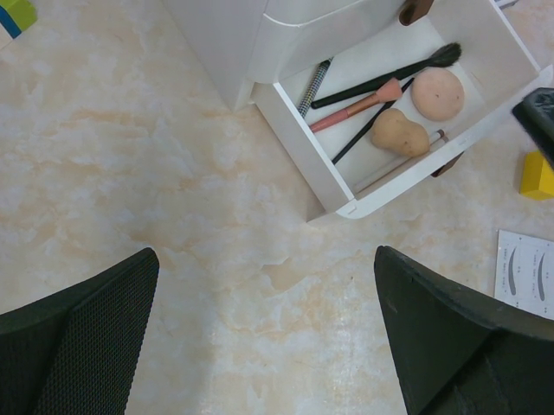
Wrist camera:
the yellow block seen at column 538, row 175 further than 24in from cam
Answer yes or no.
no
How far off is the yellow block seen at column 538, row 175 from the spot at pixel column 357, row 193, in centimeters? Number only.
21
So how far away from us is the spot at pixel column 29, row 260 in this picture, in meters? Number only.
0.31
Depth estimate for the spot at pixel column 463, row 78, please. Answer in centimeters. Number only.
42
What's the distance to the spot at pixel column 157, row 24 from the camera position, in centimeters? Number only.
36
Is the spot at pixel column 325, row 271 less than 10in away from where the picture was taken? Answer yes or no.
no
